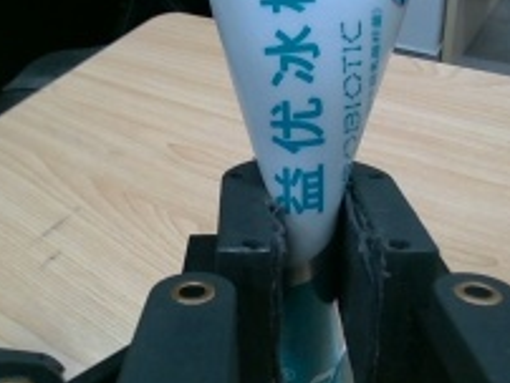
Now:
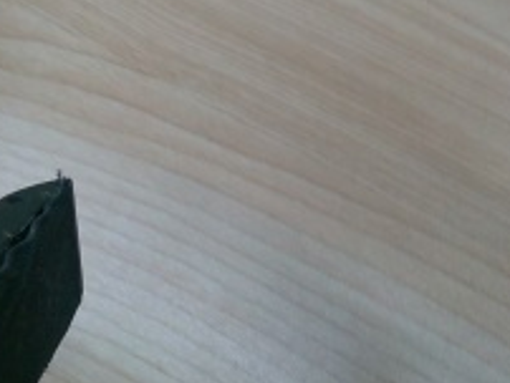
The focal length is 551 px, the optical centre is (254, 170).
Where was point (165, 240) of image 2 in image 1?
out of view
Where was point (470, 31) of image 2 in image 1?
out of view
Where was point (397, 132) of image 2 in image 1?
out of view
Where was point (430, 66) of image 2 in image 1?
out of view
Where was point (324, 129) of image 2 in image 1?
out of view
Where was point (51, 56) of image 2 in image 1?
out of view
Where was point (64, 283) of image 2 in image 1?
on the gripper
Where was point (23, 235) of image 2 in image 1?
on the gripper
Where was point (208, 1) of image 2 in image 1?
out of view
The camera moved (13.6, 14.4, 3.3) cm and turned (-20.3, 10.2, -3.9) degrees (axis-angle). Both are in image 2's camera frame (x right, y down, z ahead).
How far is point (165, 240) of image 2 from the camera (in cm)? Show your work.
Same point in image 1: out of view, so can't triangulate
Depth ≈ 15.2 cm
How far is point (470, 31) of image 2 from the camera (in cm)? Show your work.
Same point in image 1: out of view, so can't triangulate
Depth ≈ 19.9 cm
